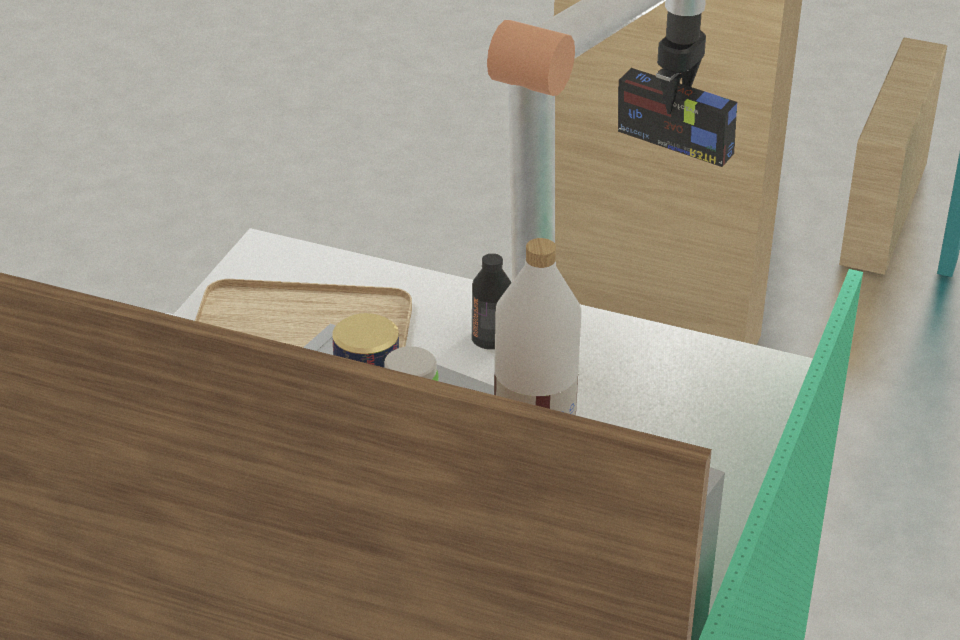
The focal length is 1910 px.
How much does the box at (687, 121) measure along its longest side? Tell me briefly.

Looks like 0.6 feet.

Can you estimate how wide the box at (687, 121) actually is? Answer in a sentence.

That'd be about 0.3 feet.

